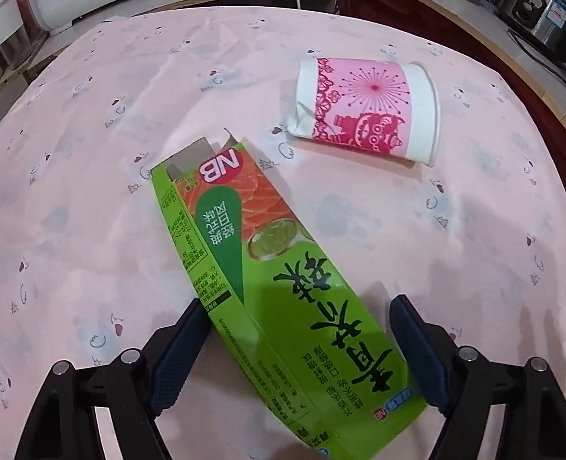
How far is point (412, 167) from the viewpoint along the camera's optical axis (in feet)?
0.520

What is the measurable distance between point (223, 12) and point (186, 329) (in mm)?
353

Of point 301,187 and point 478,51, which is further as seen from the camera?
point 478,51

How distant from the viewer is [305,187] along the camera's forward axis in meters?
0.148

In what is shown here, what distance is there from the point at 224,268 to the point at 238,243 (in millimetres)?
12

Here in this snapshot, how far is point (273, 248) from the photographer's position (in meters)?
0.109

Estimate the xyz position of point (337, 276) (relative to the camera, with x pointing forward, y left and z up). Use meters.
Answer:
(0.104, -0.021, -0.018)

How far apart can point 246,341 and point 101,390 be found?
0.190 ft

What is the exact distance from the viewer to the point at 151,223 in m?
0.134

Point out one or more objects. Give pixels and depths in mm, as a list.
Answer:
- pink tablecloth [66,211]: 135 mm
- pink-and-white paper cup [364,109]: 133 mm
- flattened green snack box [262,247]: 109 mm

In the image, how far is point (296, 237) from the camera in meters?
0.110

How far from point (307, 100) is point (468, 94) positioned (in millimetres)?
192

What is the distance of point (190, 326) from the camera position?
95 mm

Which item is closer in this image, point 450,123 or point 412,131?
point 412,131

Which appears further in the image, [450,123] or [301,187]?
[450,123]

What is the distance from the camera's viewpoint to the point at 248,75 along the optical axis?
0.192 metres

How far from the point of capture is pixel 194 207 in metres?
0.120

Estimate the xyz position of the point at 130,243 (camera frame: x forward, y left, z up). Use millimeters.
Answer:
(129, 81, -7)
